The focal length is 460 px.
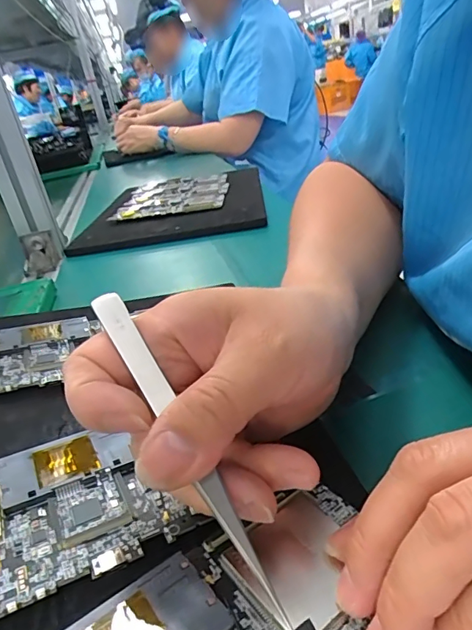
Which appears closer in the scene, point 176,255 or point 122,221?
point 176,255

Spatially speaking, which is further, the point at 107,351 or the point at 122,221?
the point at 122,221

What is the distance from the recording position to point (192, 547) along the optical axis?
16.5 cm

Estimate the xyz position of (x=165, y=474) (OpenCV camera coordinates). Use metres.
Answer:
(-0.021, 0.047, 0.135)

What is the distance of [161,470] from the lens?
0.135 meters

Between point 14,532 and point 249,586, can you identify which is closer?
point 249,586

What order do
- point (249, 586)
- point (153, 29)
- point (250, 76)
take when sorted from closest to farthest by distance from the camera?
point (249, 586), point (250, 76), point (153, 29)

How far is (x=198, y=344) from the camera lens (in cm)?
16.7

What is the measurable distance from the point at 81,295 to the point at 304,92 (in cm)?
88.9

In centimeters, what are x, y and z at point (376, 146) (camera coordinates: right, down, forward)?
(9.5, -11.4, 30.8)

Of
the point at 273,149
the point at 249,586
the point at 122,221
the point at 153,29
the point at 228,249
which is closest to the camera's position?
the point at 249,586

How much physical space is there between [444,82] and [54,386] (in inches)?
10.22

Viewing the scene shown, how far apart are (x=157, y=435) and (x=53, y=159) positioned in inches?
43.79

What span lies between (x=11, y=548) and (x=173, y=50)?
2022 millimetres

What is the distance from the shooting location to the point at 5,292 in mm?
419

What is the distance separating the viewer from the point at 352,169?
339 mm

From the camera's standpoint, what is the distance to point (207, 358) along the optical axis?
16.8 cm

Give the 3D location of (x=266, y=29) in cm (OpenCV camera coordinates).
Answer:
(6.7, -62.1, 99.2)

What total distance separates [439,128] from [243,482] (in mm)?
204

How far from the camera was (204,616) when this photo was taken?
13.9 cm

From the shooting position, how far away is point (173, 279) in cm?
45.5

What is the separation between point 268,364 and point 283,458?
0.114ft

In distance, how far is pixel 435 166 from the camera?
25.2 cm
